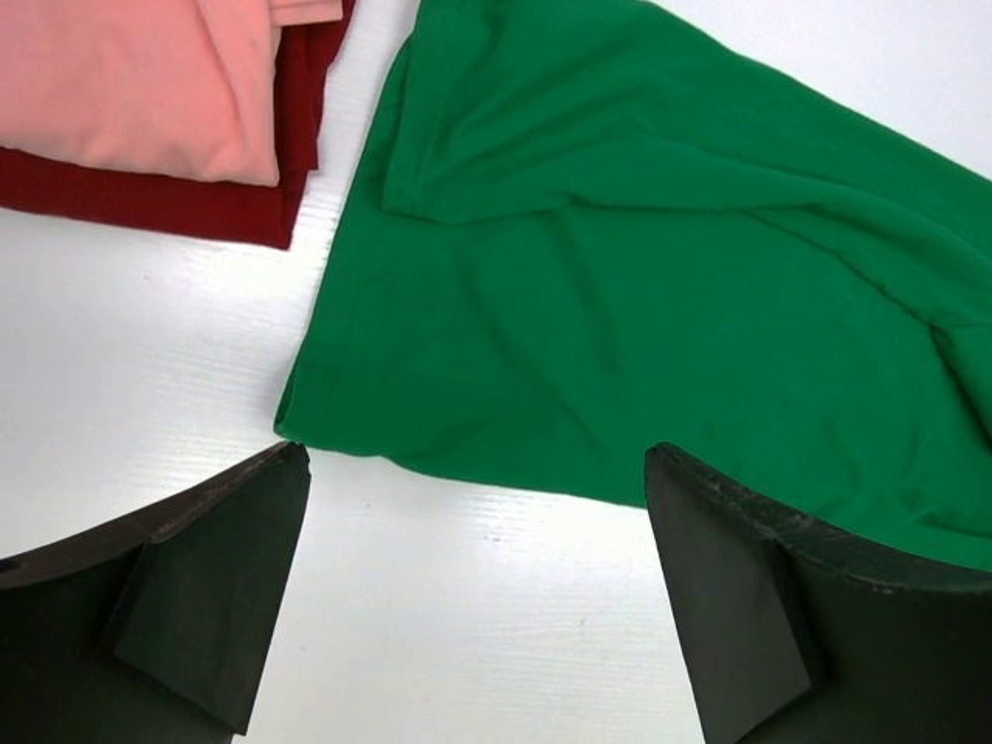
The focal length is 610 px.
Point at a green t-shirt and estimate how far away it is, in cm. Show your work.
Position in the image: (617, 241)
Opposite edges: (632, 503), (711, 40)
Apparent size = √((711 - 632)² + (503 - 40)²) = 470 px
Real size ≈ 26.9 cm
Distance = focal length × real size / apparent size = 610 × 26.9 / 470 = 34.9 cm
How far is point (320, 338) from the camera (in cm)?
31.7
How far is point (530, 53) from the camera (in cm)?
30.9
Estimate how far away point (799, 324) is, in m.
0.378
